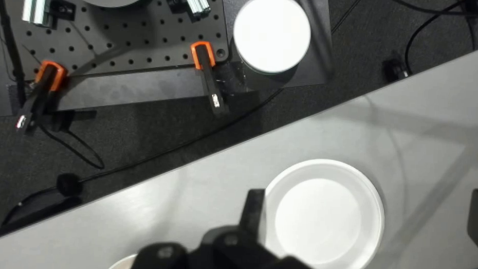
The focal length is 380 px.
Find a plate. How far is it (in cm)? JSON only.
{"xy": [324, 204], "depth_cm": 65.9}
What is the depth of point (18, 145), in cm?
130.2
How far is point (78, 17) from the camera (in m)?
0.53
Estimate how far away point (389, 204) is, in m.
0.68
